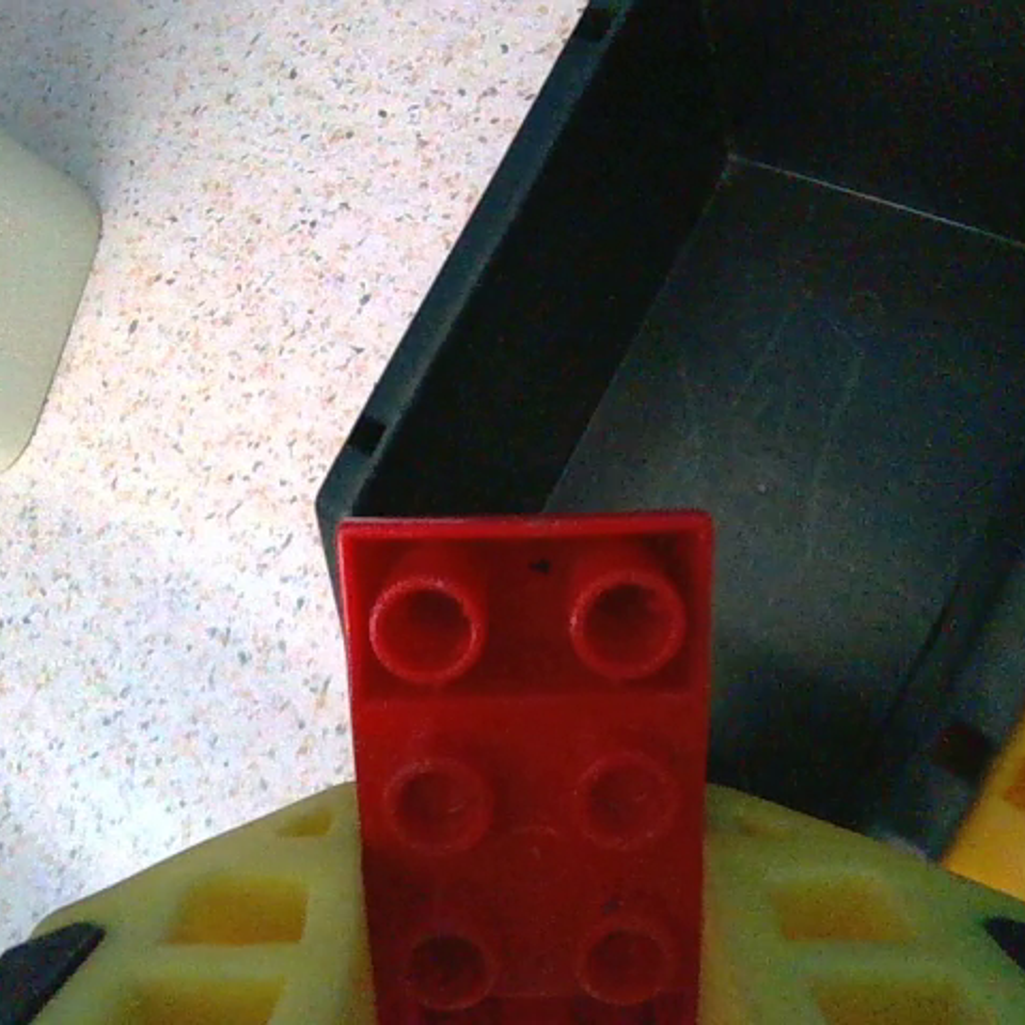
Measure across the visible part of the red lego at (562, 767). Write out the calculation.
Physical size ≈ 3.0 cm
Opposite edges: (355, 767), (703, 767)
Apparent size = 703 − 355 = 348 px
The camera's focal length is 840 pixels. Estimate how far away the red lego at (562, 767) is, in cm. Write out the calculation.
Distance from the camera = focal length × physical size / apparent size = 840 × 3.0 / 348 = 7.2 cm
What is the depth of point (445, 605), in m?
0.074
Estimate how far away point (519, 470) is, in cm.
20.5
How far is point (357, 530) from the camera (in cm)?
7.0
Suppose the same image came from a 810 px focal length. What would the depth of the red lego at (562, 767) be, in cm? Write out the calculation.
Distance from the camera = focal length × physical size / apparent size = 810 × 3.0 / 348 = 7.0 cm
